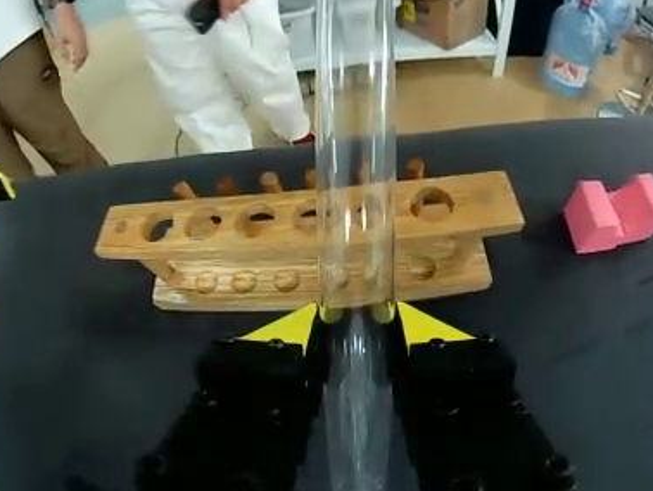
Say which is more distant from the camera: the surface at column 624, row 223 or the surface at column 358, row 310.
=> surface at column 624, row 223
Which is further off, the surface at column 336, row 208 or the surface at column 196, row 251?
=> surface at column 196, row 251
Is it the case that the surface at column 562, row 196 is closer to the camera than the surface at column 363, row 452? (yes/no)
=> No
